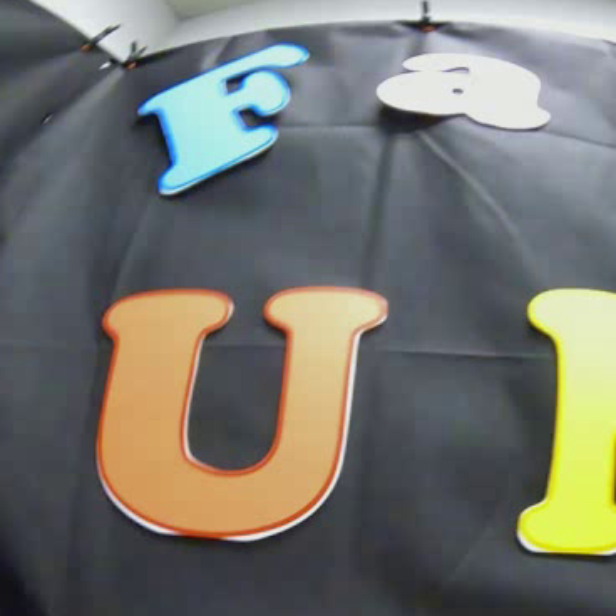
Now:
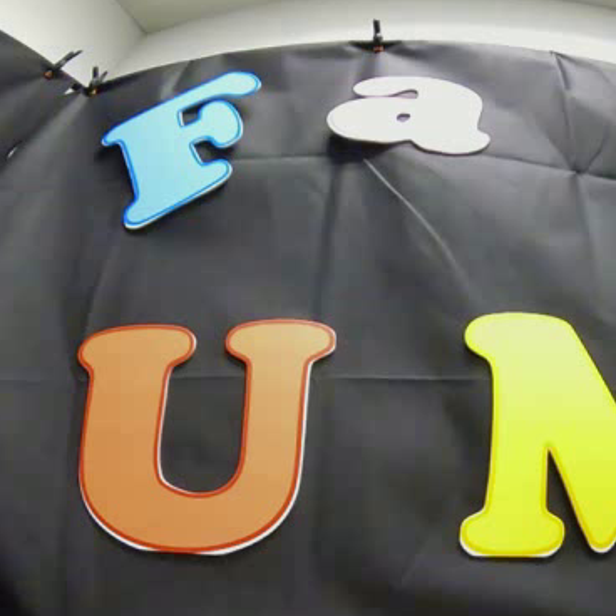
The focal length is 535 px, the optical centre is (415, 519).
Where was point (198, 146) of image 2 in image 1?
[241, 113]
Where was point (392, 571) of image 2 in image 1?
[440, 565]
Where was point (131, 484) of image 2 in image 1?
[154, 460]
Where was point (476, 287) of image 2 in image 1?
[539, 261]
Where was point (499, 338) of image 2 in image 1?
[565, 315]
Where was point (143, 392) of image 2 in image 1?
[172, 360]
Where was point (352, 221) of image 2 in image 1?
[405, 191]
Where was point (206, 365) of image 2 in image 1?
[243, 334]
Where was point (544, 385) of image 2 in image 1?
[614, 367]
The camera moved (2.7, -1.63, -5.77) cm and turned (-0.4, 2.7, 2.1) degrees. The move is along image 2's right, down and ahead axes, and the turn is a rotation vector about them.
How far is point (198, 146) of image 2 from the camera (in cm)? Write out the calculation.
In image 1: (241, 113)
Lens distortion: too large to triangulate
Estimated depth ≈ 55.0 cm
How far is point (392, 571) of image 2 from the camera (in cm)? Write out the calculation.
In image 1: (440, 565)
Lens distortion: too large to triangulate
Estimated depth ≈ 56.6 cm
